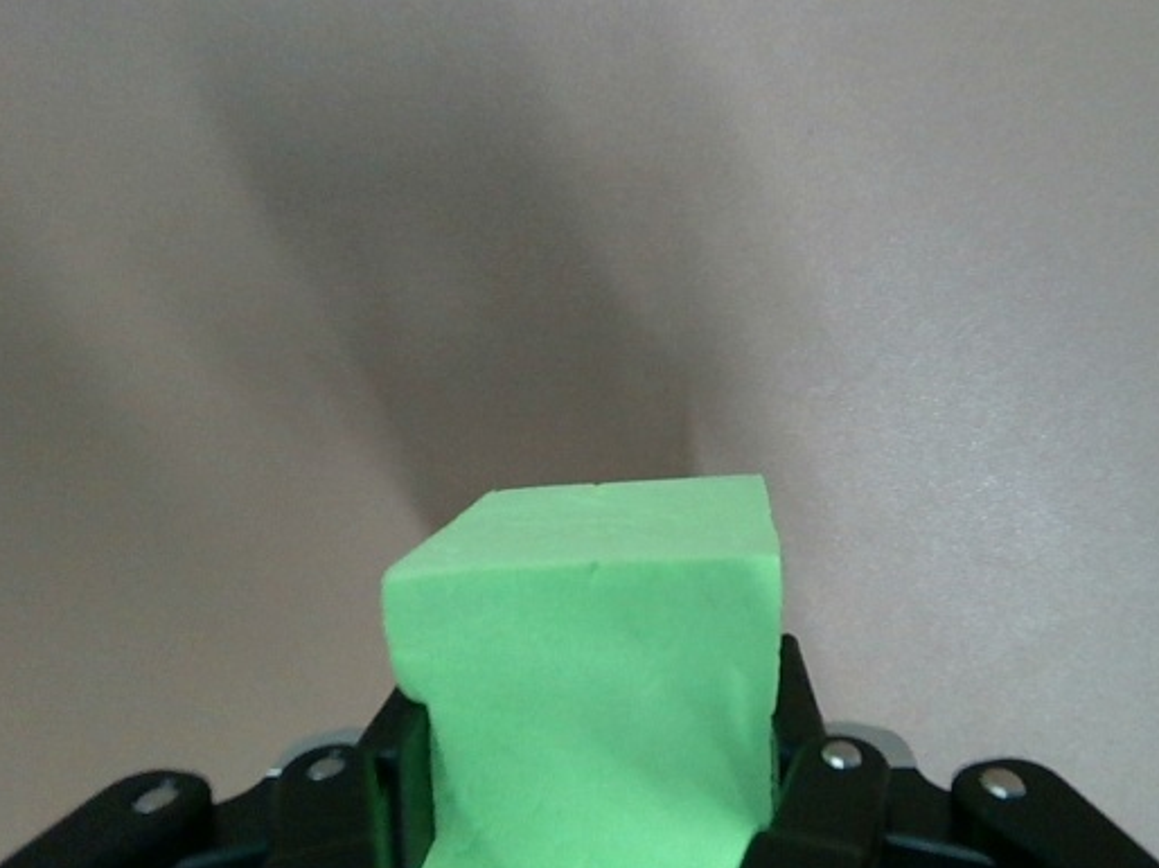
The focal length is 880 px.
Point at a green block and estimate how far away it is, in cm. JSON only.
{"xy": [585, 630], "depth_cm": 12.2}
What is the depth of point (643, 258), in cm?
22.5
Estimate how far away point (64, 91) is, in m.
0.232
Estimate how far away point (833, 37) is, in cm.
21.6
